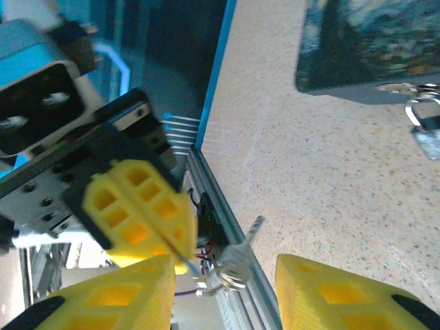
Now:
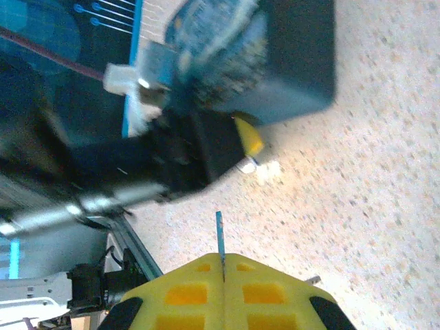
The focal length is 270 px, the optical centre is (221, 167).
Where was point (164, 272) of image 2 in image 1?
[246, 233]
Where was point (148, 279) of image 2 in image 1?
[225, 232]
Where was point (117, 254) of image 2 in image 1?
[195, 197]
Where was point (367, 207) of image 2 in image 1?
out of view
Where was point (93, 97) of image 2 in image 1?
[188, 25]
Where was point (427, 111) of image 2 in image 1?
out of view
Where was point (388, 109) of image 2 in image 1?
out of view
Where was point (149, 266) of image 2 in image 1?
[228, 219]
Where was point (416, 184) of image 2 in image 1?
out of view
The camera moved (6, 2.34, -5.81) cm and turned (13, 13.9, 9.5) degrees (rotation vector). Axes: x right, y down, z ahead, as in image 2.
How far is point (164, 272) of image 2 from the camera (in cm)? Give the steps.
In image 1: (246, 233)
Lens distortion: small
With the camera's turn undone = (246, 233) rotated by (-13, -13.9, -9.5) degrees = (196, 303)
Shift in x = 196 - 164 = 32 px
Pixels from centre = 196 - 221 = -25 px
Depth = (focal length * move right - pixels from centre * move ahead) / shift = (270 * 6 - (-25) * (-5.81)) / 32 = (1620 - 145.25) / 32 = 1474.75 / 32 = 46.1 cm
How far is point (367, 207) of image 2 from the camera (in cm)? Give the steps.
In image 1: out of view, so can't triangulate
Depth by eye ~ 18.4 cm
